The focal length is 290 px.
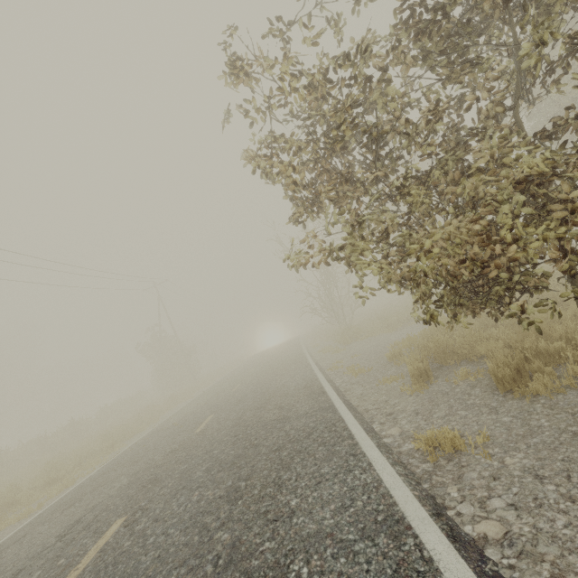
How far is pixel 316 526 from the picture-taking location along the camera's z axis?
256cm

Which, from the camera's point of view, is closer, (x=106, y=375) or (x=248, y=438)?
(x=248, y=438)

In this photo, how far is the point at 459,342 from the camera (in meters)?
5.88

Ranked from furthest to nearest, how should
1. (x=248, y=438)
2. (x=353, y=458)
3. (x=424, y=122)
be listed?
(x=248, y=438)
(x=353, y=458)
(x=424, y=122)

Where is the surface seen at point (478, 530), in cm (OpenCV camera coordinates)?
(139, 177, 212)

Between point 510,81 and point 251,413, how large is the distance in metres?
7.97

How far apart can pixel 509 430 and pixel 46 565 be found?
5901 mm

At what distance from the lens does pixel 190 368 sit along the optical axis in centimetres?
3102

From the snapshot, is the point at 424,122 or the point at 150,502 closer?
the point at 424,122

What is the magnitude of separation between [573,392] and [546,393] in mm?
246

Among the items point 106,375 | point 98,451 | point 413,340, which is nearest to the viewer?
point 413,340

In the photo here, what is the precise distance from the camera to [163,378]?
30.2m

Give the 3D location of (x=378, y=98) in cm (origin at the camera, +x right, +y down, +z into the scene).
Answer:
(102, -217, 329)

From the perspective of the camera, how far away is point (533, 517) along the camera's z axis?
2080 mm

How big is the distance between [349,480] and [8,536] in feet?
24.6

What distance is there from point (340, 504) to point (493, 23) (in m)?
5.74

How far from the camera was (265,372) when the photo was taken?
14516 mm

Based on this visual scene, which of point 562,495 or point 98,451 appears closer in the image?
point 562,495

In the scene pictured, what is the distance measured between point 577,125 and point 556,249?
149 cm

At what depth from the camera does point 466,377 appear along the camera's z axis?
193 inches

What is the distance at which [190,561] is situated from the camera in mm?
2701
